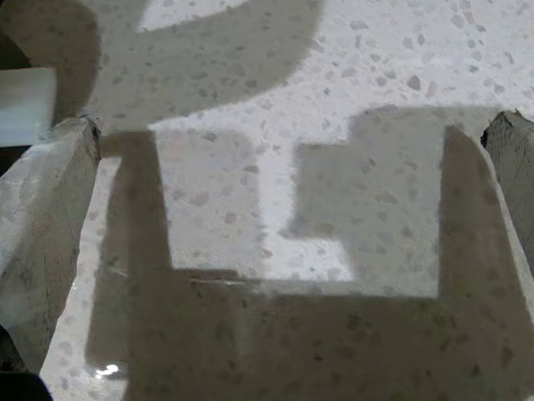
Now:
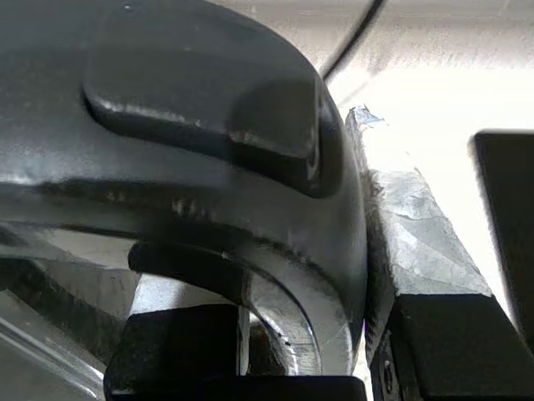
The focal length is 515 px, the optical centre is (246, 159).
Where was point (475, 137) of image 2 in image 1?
out of view
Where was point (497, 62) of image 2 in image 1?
out of view
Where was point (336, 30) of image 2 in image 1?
out of view
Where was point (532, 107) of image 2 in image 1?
out of view
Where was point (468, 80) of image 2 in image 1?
out of view
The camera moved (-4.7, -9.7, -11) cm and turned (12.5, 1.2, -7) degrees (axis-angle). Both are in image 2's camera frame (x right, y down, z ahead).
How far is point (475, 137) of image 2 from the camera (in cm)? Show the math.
In image 1: out of view, so can't triangulate
Estimated depth ~ 34.6 cm
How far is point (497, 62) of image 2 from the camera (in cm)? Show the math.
In image 1: out of view, so can't triangulate
Estimated depth ~ 37.1 cm
